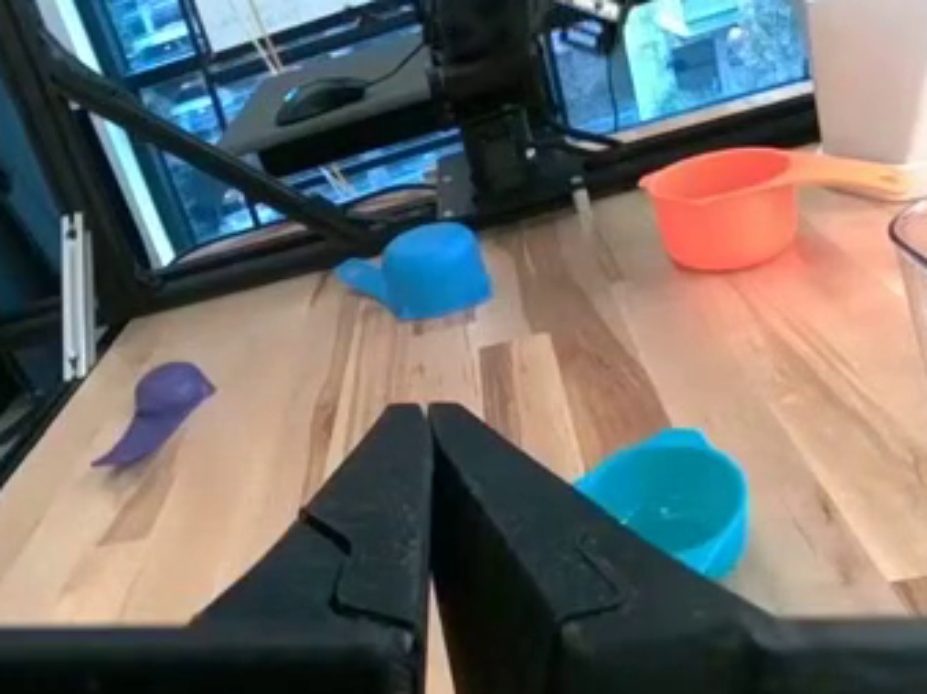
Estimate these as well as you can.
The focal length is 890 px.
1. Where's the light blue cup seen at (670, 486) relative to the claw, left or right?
Looks like right.
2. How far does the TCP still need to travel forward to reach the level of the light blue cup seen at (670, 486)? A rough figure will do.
Approx. 0.20 metres.
